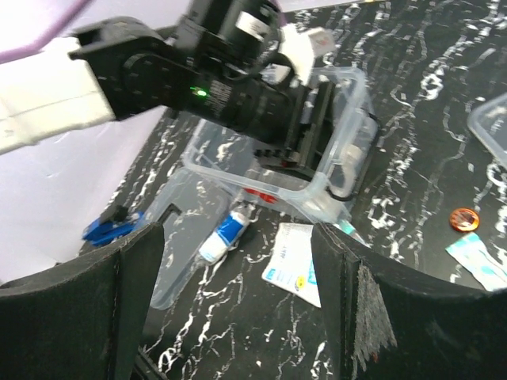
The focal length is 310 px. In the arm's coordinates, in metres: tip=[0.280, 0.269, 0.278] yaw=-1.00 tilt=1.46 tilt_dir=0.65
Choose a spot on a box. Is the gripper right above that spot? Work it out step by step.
Box: pixel (317, 190)
Spot straight below the gripper: (370, 313)
Offset right in the picture ≈ -0.003 m
Offset up in the picture ≈ 0.098 m
Picture right, in the arm's axes = (cos(yaw), sin(yaw)) = (cos(-1.00), sin(-1.00)) = (0.540, -0.841)
Picture up, in the arm's axes = (-sin(yaw), cos(yaw)) = (0.841, 0.540)
Move = offset right · picture right + offset up · picture up = -0.003 · (0.540, -0.841) + 0.098 · (0.841, 0.540) = (0.081, 0.055) m
Target = tip + move = (0.280, 0.269) + (0.081, 0.055) = (0.361, 0.324) m
Length of the move = √(0.081² + 0.055²) = 0.098 m
Lined up (within 0.02 m)? 0.098 ≥ 0.02, so no
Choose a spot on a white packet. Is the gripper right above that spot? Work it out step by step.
White packet: pixel (295, 253)
Spot straight below the gripper: (370, 313)
Offset right in the picture ≈ -0.072 m
Offset up in the picture ≈ 0.076 m
Picture right, in the arm's axes = (cos(yaw), sin(yaw)) = (cos(-1.00), sin(-1.00)) = (0.540, -0.841)
Picture up, in the arm's axes = (-sin(yaw), cos(yaw)) = (0.841, 0.540)
Move = offset right · picture right + offset up · picture up = -0.072 · (0.540, -0.841) + 0.076 · (0.841, 0.540) = (0.025, 0.102) m
Target = tip + move = (0.280, 0.269) + (0.025, 0.102) = (0.305, 0.371) m
Length of the move = √(0.025² + 0.102²) = 0.105 m
Lined up (within 0.02 m)? 0.105 ≥ 0.02, so no
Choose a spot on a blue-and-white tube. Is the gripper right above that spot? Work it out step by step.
Blue-and-white tube: pixel (226, 236)
Spot straight below the gripper: (370, 313)
Offset right in the picture ≈ -0.176 m
Offset up in the picture ≈ 0.122 m
Picture right, in the arm's axes = (cos(yaw), sin(yaw)) = (cos(-1.00), sin(-1.00)) = (0.540, -0.841)
Picture up, in the arm's axes = (-sin(yaw), cos(yaw)) = (0.841, 0.540)
Move = offset right · picture right + offset up · picture up = -0.176 · (0.540, -0.841) + 0.122 · (0.841, 0.540) = (0.008, 0.214) m
Target = tip + move = (0.280, 0.269) + (0.008, 0.214) = (0.288, 0.483) m
Length of the move = √(0.008² + 0.214²) = 0.214 m
Lined up (within 0.02 m)? 0.214 ≥ 0.02, so no
